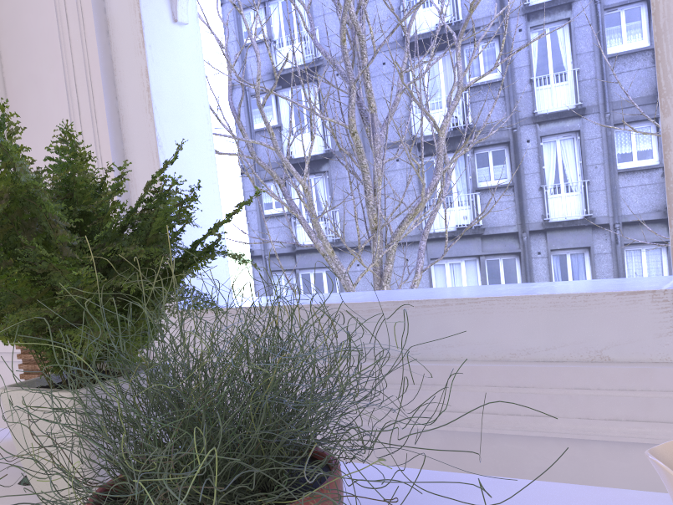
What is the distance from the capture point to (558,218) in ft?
14.7

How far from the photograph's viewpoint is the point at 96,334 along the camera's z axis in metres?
0.84

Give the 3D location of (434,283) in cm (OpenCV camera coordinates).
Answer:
(66, 21, 497)

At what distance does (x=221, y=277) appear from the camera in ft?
5.79

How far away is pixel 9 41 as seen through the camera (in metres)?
1.82

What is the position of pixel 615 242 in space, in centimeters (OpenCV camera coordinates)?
(163, -6, 430)

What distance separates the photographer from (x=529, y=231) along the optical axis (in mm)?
4574

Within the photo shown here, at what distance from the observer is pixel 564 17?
4.35 metres

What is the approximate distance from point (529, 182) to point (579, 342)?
3.53 meters

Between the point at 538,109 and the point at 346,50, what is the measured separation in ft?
6.32

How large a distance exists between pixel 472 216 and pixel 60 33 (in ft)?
11.3

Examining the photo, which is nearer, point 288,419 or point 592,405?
point 288,419

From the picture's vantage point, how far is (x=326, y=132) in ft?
17.5

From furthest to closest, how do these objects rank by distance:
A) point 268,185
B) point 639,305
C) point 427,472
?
point 268,185 → point 639,305 → point 427,472

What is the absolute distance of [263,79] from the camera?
5.60m

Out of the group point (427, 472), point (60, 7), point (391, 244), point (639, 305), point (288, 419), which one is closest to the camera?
point (288, 419)

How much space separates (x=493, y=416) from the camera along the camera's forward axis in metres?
1.20

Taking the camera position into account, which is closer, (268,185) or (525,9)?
(525,9)

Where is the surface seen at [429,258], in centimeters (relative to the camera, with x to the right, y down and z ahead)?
(62, 4, 498)

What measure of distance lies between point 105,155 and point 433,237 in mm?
3474

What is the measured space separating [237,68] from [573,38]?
2.56 metres

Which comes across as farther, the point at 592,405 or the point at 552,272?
the point at 552,272

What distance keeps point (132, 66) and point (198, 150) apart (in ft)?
0.76
